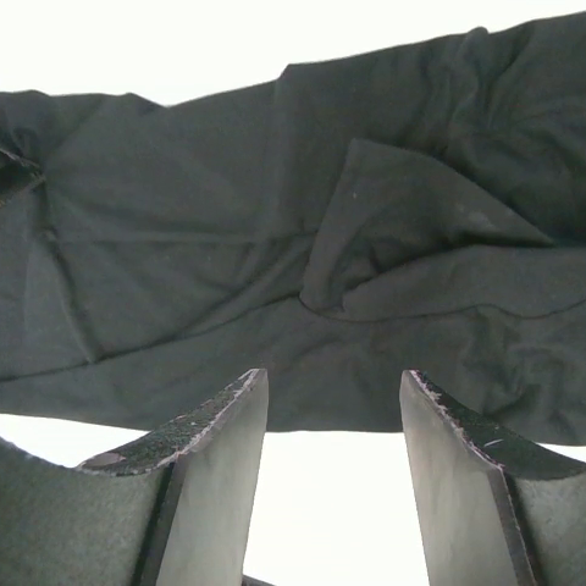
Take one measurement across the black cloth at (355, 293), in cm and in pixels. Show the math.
True size ≈ 28.7 cm
Edges: (338, 60), (365, 430)
Size in the image = √((365 − 338)² + (430 − 60)²) = 371 px
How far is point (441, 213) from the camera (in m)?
0.316
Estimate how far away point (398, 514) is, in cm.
43.3
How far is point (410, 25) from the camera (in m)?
0.326
